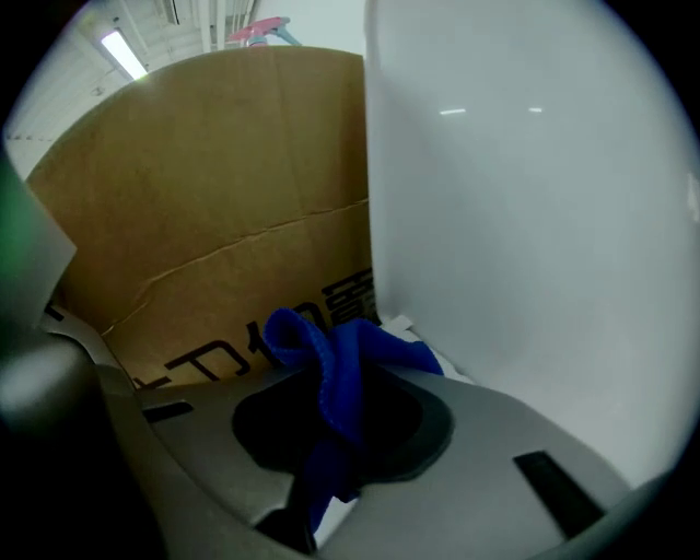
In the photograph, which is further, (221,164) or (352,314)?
(352,314)

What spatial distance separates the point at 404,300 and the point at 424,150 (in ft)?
0.335

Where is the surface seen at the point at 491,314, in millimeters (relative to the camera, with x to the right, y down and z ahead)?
(73, 18, 68)

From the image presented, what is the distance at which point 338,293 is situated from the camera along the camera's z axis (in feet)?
0.562

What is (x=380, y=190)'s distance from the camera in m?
0.100

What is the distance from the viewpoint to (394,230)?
10.6 cm

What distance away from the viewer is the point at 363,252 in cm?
16.6

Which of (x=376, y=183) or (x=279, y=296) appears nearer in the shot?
(x=376, y=183)

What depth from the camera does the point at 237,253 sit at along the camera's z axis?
0.105 meters

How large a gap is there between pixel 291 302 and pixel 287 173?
10.7cm

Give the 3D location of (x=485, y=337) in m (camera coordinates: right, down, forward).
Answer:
(0.076, 0.032, 0.074)

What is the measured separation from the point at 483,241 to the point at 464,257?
0.013 metres

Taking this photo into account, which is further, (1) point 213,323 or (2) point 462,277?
(1) point 213,323

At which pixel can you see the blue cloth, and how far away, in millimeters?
(340,365), 83 millimeters

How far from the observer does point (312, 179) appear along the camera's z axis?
0.358 ft

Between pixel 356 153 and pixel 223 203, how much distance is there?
4.10 inches

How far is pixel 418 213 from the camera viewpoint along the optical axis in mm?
86

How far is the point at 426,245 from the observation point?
0.297 feet
